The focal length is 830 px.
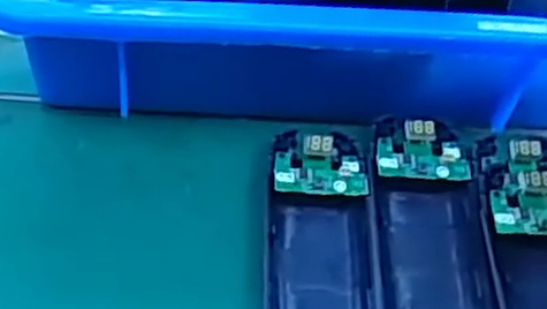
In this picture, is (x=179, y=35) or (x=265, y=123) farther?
(x=265, y=123)

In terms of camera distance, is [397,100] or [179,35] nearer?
[179,35]

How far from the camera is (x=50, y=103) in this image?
38.3 cm

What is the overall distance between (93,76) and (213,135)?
0.205 feet

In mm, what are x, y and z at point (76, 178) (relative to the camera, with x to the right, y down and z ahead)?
(-90, 11, 374)

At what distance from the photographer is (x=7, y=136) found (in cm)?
37.7

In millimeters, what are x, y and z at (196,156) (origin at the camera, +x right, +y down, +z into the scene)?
(-36, 1, 384)

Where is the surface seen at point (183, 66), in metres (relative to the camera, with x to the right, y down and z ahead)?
(-0.042, -0.042, 0.389)

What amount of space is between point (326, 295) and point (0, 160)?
15.9 cm

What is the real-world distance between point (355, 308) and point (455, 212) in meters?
0.068

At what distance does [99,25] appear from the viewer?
1.101ft

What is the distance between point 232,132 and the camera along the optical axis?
1.280 ft

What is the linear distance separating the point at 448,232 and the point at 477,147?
0.045 meters

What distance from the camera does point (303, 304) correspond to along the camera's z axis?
0.342 meters

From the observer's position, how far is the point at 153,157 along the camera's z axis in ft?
1.261

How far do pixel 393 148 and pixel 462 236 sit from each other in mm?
49

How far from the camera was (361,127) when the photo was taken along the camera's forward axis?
387mm

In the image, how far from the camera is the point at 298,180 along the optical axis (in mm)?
362

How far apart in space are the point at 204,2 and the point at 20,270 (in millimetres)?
137

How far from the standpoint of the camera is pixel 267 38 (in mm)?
345
